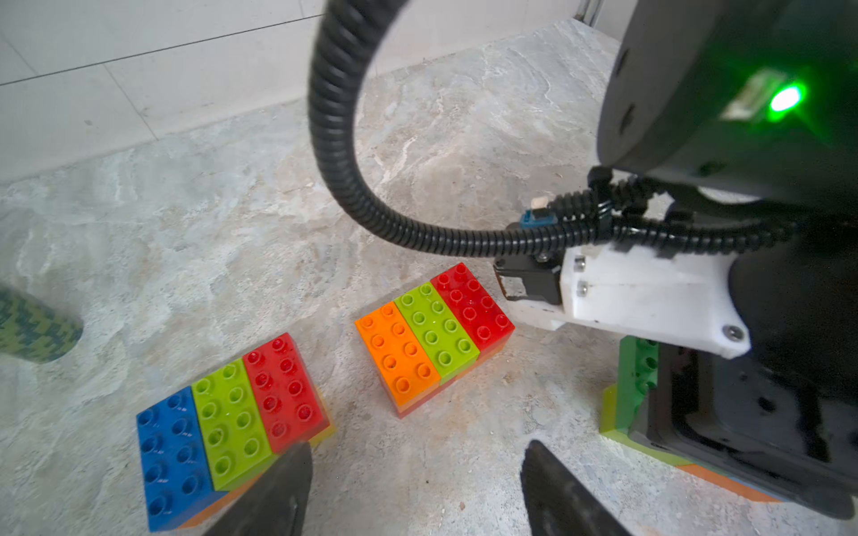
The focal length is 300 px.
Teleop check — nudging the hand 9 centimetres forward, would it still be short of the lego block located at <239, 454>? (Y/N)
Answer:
N
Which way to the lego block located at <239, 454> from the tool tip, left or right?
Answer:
Left, I think.
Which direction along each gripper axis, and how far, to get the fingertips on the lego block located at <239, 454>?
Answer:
Move the gripper 9.9 centimetres left, 6.8 centimetres down and 4.6 centimetres forward.
